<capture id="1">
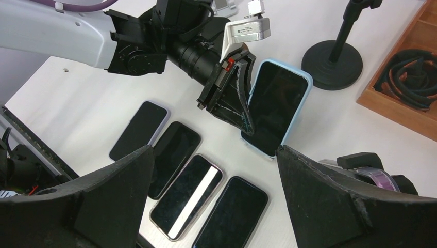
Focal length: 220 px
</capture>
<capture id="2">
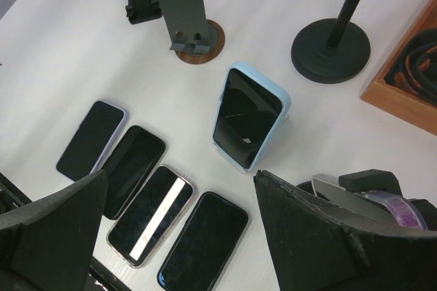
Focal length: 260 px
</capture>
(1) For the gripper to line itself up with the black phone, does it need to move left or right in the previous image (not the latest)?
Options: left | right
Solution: left
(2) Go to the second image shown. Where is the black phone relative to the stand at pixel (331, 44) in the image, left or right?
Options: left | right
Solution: left
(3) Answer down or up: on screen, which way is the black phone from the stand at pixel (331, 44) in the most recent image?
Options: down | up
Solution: down
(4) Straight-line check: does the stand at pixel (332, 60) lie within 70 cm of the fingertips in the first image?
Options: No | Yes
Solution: Yes
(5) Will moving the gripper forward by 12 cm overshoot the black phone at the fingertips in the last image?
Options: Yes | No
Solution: No
